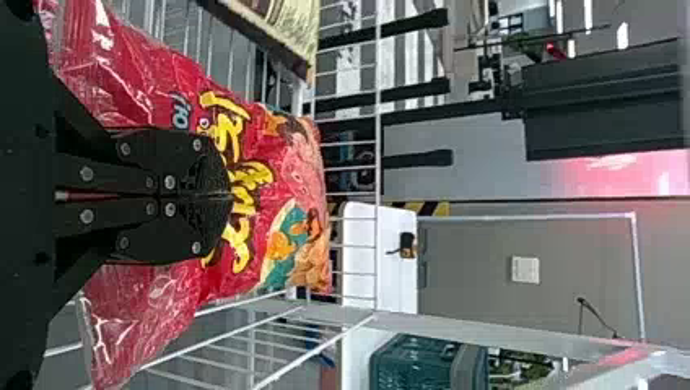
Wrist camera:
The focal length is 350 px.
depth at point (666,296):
1.46 m
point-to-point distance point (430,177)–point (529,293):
0.76 m
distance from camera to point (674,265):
1.46 m
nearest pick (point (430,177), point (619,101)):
point (619,101)
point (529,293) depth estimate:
1.65 m
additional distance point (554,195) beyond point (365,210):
0.82 m
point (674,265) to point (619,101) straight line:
0.88 m
